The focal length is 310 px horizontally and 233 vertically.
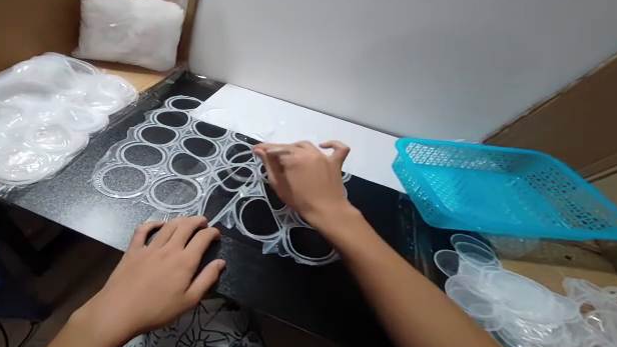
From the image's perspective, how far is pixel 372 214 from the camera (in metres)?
0.52

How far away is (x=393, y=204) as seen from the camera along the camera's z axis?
1.795 ft

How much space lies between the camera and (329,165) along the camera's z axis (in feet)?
1.22

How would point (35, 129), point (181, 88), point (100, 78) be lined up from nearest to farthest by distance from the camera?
point (35, 129) < point (100, 78) < point (181, 88)

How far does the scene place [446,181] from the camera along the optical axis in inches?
24.99

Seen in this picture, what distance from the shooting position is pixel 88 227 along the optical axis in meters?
0.31

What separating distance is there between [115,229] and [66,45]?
1.493ft

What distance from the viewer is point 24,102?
0.33 m

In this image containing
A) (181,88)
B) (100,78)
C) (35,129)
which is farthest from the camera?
(181,88)

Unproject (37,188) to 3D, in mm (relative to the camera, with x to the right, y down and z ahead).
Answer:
(-321, 30, 307)

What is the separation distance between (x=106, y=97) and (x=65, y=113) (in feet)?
0.28

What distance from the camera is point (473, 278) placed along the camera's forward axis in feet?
1.58

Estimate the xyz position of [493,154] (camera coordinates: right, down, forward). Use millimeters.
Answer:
(307, -50, 675)

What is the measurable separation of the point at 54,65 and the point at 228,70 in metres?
0.34

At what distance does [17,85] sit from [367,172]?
565 mm

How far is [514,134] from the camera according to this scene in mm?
671

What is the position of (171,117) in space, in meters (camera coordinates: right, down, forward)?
(-0.228, -0.126, 0.489)

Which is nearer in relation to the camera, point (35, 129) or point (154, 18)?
point (35, 129)

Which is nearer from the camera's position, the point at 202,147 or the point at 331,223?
the point at 331,223

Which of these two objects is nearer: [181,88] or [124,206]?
[124,206]

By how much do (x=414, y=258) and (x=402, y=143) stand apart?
236 mm

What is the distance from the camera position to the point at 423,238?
51.5 centimetres

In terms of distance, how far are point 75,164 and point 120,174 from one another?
63 millimetres
